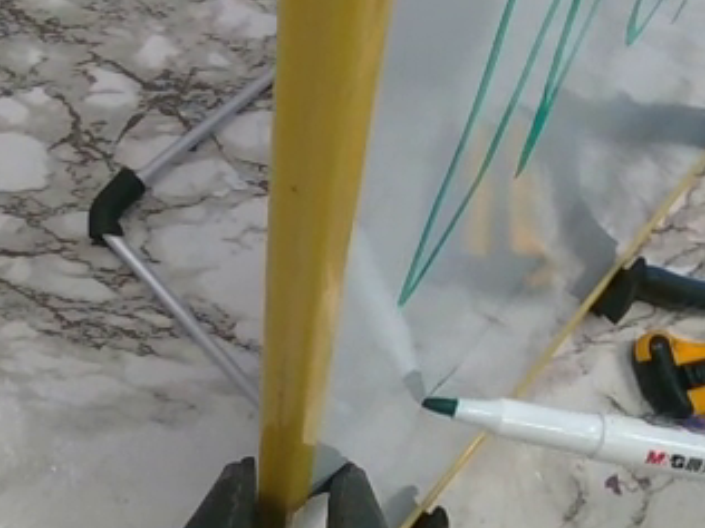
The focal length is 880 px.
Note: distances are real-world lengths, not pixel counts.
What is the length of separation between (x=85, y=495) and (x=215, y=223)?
10.7 cm

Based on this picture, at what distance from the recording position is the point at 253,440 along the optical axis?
11.91 inches

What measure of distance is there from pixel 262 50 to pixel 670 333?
0.22 meters

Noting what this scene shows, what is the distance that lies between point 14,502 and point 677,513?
273 millimetres

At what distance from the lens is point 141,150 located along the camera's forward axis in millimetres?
317

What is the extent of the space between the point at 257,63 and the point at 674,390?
0.22m

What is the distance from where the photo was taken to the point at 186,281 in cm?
30.9

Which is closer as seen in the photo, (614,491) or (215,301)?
(215,301)

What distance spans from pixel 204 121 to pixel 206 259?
5.2 cm

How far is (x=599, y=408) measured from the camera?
371 millimetres

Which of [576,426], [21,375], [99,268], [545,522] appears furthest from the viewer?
[545,522]

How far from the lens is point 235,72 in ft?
1.12

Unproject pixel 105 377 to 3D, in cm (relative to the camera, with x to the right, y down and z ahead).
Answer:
(-8.2, 3.8, 28.7)

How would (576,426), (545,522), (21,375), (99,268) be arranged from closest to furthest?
(576,426)
(21,375)
(99,268)
(545,522)

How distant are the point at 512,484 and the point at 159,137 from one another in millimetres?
189

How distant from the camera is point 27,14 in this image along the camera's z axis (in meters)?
0.31

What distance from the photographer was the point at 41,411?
0.904ft

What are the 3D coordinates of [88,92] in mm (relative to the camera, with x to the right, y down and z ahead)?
(-93, -60, 314)

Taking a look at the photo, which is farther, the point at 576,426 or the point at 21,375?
the point at 21,375

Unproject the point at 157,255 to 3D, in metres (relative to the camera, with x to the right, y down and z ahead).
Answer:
(-0.068, -0.003, 0.307)

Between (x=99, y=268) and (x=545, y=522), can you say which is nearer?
(x=99, y=268)

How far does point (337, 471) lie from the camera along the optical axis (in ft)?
0.46

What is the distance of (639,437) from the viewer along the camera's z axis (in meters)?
0.17
